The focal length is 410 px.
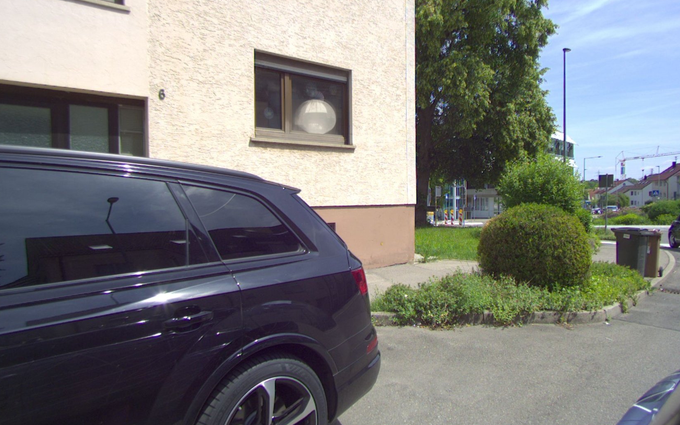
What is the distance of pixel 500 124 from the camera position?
17.5 m

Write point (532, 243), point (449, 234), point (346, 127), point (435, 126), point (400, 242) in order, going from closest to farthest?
point (532, 243), point (346, 127), point (400, 242), point (449, 234), point (435, 126)

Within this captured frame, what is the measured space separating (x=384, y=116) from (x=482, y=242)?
2.95m

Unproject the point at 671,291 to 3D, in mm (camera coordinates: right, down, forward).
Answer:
(5679, 1296, 7358)

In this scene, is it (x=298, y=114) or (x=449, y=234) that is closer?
(x=298, y=114)

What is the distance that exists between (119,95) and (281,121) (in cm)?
246

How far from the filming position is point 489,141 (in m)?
18.1

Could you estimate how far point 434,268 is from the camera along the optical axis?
8.10 meters

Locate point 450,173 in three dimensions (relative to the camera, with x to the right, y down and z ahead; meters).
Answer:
(5.67, -1.94, 21.24)

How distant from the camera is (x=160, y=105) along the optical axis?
17.8 ft

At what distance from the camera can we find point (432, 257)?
9.21m

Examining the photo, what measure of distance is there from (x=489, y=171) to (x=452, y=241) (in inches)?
356

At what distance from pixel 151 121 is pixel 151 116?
6cm

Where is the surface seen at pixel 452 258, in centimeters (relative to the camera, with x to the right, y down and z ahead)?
(251, 99, 937)

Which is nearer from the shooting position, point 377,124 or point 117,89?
point 117,89

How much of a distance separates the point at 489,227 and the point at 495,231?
14 centimetres

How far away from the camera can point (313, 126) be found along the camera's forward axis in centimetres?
722

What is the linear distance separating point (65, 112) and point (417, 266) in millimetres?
6312

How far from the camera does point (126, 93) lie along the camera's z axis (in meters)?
5.13

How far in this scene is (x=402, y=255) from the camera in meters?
8.35

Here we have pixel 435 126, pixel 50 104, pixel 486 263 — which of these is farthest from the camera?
pixel 435 126

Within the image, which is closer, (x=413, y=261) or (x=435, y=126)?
(x=413, y=261)

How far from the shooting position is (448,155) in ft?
67.7
